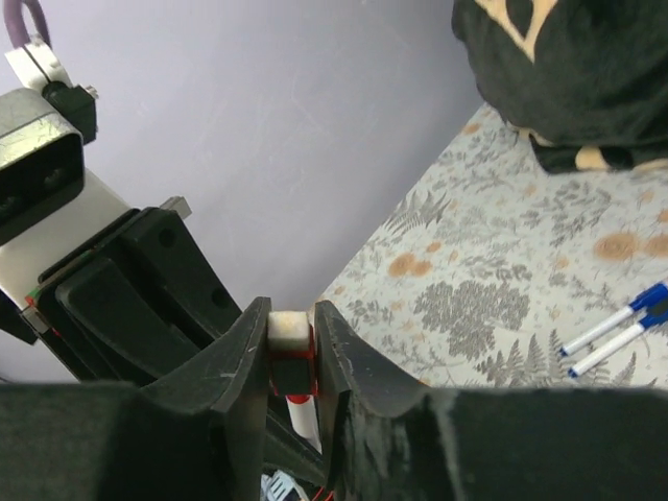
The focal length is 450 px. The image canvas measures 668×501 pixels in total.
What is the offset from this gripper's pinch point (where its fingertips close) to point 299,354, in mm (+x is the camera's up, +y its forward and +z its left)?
(-9, -24, -4)

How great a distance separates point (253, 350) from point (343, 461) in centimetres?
3.1

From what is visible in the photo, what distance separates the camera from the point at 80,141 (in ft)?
0.480

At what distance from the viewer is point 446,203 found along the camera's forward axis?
0.721 m

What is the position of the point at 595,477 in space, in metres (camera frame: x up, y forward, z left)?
(-0.015, 0.031, -0.017)

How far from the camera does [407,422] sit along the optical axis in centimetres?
4.3

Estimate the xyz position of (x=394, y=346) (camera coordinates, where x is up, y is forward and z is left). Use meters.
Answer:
(-0.123, 0.590, -0.076)

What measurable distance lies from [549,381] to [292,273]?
18.27 inches

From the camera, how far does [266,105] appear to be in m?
0.716

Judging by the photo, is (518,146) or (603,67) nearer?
(603,67)

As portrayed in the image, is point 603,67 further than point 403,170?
No

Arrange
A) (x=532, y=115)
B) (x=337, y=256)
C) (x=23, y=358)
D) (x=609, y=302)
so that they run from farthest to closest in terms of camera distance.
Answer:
(x=337, y=256) → (x=23, y=358) → (x=532, y=115) → (x=609, y=302)

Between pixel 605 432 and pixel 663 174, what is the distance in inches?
23.13

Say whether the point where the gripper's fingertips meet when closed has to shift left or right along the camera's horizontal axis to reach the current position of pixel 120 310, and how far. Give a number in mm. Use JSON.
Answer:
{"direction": "left", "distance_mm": 64}

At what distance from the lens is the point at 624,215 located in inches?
19.94

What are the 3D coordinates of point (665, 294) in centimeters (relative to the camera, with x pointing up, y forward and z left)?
(-3.9, 41.3, -28.6)

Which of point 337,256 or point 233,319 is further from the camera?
point 337,256

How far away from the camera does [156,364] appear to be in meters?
0.160

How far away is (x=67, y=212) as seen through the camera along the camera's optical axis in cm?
16.9

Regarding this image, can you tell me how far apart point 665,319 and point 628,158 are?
209 mm

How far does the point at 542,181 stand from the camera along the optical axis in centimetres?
61.8

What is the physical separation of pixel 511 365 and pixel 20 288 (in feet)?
1.455

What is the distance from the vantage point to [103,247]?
0.166 m

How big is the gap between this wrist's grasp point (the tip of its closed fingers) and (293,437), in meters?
0.054

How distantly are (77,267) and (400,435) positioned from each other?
0.154 m

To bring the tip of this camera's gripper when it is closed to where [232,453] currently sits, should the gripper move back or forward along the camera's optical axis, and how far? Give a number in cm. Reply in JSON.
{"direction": "back", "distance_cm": 7.4}

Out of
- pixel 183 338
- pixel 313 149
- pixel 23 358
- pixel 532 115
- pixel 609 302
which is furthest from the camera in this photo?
pixel 313 149
